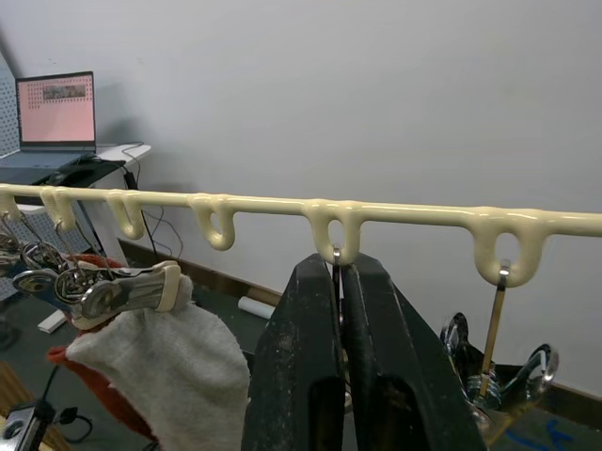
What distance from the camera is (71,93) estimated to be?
1.076 metres

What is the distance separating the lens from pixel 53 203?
0.431 ft

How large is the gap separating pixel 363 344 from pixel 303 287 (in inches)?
0.70

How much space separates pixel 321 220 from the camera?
0.095 metres

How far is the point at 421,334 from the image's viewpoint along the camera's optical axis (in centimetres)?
6.6

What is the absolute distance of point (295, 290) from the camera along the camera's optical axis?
76mm

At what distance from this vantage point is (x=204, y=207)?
0.356ft

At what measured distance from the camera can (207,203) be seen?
0.108 meters

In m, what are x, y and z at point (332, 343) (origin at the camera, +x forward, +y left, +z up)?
(0.062, -0.005, -0.020)

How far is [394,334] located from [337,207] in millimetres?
39

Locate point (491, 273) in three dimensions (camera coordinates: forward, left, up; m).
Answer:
(0.088, -0.046, -0.012)

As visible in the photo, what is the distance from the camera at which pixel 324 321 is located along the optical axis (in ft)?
0.220

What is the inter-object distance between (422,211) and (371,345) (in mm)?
37

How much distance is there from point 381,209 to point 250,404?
5.5cm

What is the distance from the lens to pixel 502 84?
64.5cm

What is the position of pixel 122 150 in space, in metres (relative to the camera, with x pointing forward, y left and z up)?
(1.053, 0.515, 0.211)

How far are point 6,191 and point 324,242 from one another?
12.1cm
